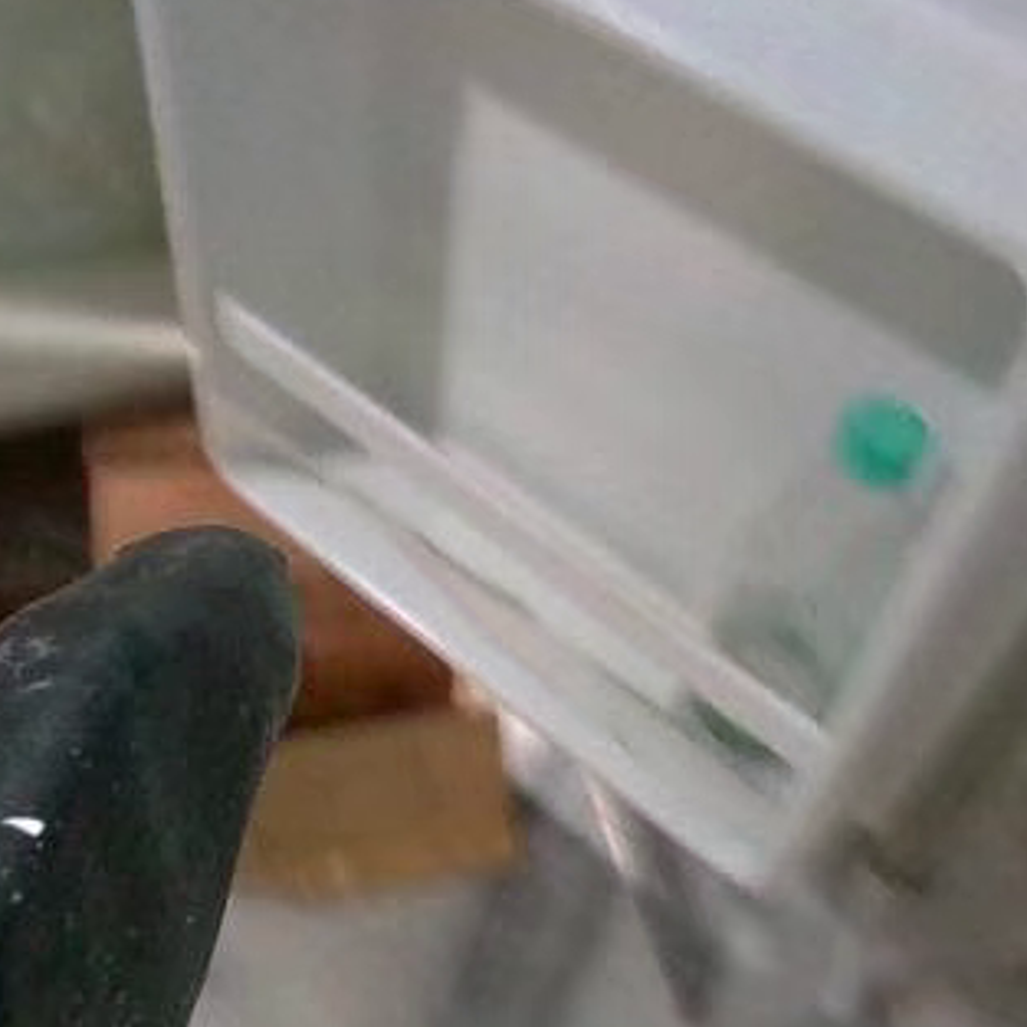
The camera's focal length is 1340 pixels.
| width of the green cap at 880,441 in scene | 3.2 cm |
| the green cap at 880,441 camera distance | 44.1 cm |
